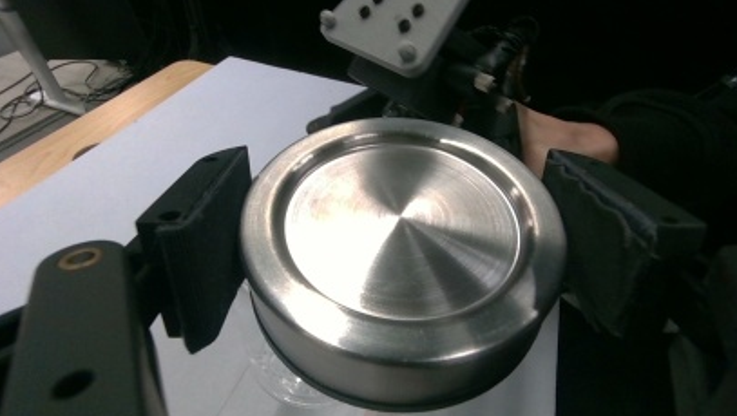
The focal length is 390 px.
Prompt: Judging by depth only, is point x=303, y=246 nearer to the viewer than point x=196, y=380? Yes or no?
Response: yes

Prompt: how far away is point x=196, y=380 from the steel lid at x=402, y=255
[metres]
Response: 0.242 m

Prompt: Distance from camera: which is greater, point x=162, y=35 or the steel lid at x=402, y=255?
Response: point x=162, y=35

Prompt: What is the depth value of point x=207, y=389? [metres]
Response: 0.258 m

